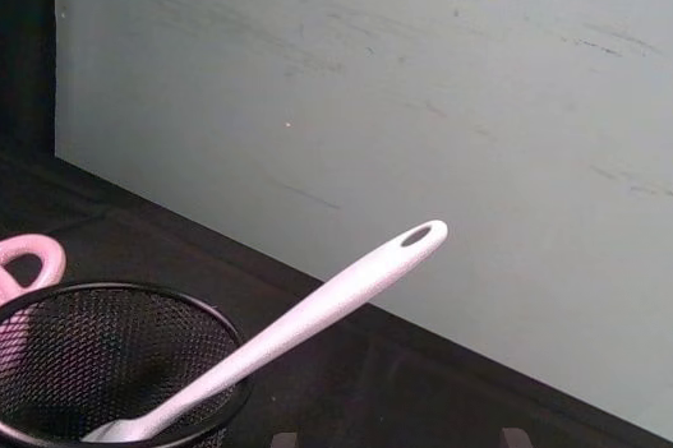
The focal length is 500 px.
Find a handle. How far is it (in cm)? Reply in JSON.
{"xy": [392, 261], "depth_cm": 16.8}
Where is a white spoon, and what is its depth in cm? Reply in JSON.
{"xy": [414, 245], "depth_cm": 16.8}
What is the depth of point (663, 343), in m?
0.693
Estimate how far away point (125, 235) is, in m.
0.416
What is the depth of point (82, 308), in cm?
22.1
